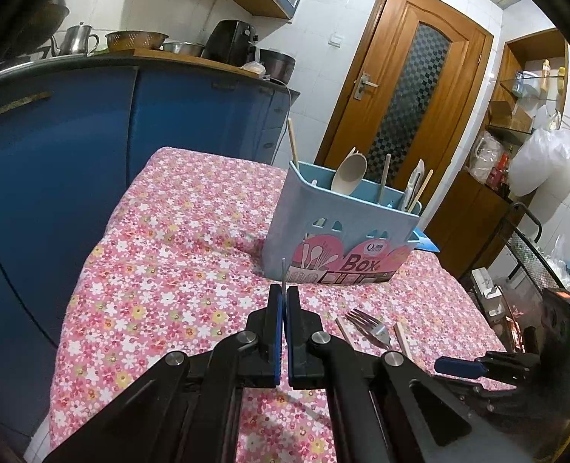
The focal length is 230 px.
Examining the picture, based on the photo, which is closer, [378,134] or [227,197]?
[227,197]

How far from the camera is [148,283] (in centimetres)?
17.9

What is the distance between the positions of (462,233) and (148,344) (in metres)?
1.40

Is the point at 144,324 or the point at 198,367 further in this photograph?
the point at 144,324

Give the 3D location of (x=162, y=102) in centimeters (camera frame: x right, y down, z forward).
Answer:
(-30.1, -31.7, 45.0)

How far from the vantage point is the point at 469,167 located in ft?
3.44

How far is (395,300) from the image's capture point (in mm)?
264

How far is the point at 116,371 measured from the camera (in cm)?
10.7

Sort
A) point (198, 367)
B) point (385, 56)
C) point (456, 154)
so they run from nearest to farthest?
point (198, 367) → point (385, 56) → point (456, 154)

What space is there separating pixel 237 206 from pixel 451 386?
1.099ft

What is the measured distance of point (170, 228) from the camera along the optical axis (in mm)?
240

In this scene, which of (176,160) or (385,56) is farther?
(385,56)

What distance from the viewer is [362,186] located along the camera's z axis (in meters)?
0.26

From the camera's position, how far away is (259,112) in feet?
3.35

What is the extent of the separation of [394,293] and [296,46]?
1.61 meters

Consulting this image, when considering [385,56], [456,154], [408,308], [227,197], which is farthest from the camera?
[456,154]

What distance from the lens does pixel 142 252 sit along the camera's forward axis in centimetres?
20.3

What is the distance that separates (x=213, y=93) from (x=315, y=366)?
776 millimetres

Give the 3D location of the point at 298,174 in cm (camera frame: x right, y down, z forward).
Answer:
(1.2, -4.9, 19.7)

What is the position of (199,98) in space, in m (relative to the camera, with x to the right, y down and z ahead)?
(-0.253, -0.395, 0.573)

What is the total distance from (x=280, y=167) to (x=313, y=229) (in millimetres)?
1494

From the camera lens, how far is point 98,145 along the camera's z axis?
13.01 inches

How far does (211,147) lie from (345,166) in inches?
27.30
